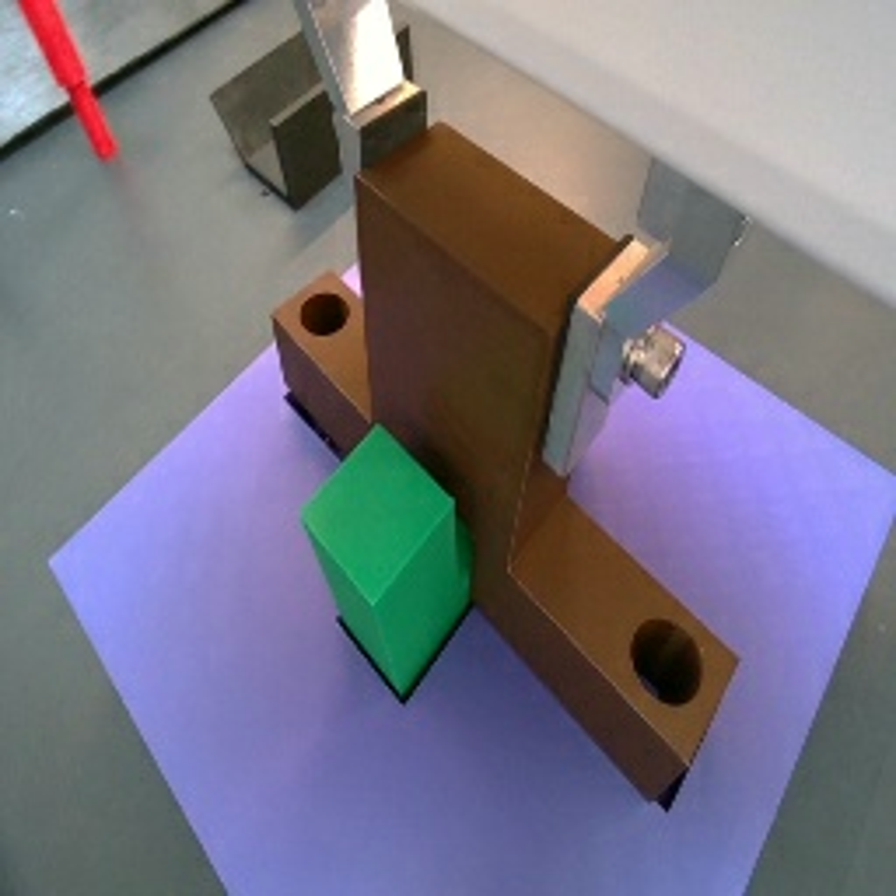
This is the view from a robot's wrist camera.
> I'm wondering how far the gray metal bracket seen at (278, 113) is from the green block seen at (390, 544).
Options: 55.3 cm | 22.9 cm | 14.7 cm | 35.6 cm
35.6 cm
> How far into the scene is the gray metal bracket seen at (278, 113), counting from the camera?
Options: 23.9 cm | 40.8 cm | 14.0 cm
40.8 cm
